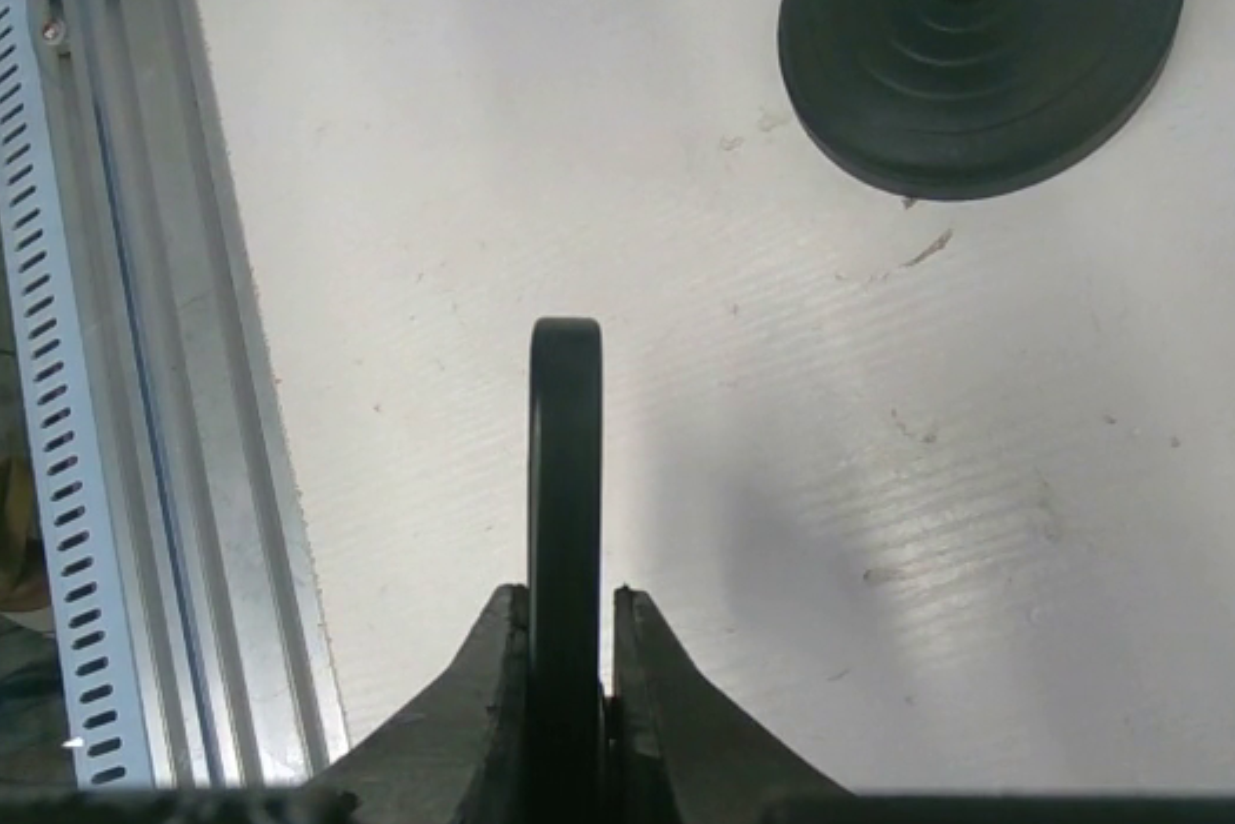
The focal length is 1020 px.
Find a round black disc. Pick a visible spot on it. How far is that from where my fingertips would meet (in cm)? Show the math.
Where the fingertips would meet: pixel (581, 614), depth ≈ 14.9 cm
Round black disc: pixel (979, 29), depth ≈ 28.7 cm
Ahead = object depth - fingertip depth = 28.7 - 14.9 = 13.8 cm
Right of the fingertips ≈ 11.2 cm
Down from the fingertips ≈ -14.9 cm
Total distance = √(ahead² + right² + down²) = √(13.8² + 11.2² + (-14.9)²) = 23.2 cm
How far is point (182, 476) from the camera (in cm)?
39.8
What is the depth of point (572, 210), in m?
0.34
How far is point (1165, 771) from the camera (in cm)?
25.9
